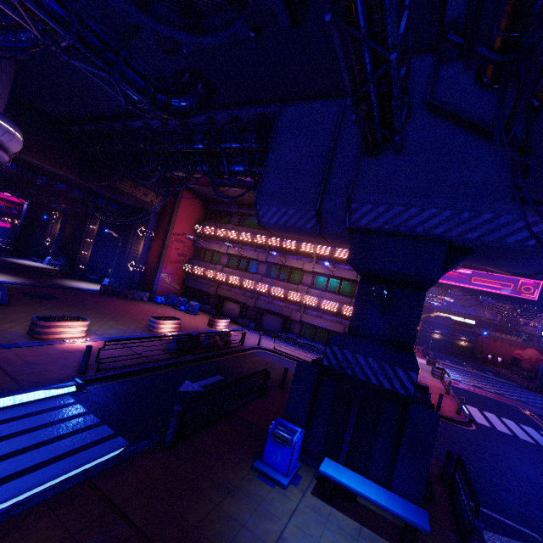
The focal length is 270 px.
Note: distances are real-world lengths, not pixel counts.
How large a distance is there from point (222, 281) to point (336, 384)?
74.1ft

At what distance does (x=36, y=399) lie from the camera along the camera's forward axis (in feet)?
26.7

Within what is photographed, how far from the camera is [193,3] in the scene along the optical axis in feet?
25.2

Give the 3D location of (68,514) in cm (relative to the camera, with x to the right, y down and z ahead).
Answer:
(-368, 441, 492)

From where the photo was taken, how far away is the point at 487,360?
5509 centimetres

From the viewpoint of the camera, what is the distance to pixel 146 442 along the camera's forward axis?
7.29 m

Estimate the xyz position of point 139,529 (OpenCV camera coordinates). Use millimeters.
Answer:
(-2416, 4732, 4973)

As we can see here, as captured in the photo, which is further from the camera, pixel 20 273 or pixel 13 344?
pixel 20 273

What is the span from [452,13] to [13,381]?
624 inches

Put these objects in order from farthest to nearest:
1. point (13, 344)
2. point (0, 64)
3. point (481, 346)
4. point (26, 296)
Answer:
point (481, 346)
point (26, 296)
point (0, 64)
point (13, 344)

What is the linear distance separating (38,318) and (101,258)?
2302 cm

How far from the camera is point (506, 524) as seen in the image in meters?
7.97

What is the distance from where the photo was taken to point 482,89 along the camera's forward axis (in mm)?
7227

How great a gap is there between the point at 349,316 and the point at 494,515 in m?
15.3

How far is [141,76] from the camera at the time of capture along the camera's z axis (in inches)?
383

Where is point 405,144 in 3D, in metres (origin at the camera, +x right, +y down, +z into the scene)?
(3.88, -3.68, 7.88)

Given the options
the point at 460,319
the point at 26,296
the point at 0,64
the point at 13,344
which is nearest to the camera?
the point at 13,344

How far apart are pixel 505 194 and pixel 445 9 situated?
4891 millimetres

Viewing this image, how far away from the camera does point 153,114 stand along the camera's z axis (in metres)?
10.4

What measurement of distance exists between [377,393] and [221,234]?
24.7 m

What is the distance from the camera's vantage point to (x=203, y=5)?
7.68 m

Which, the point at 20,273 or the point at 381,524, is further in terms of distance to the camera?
the point at 20,273

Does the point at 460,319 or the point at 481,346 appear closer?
the point at 460,319
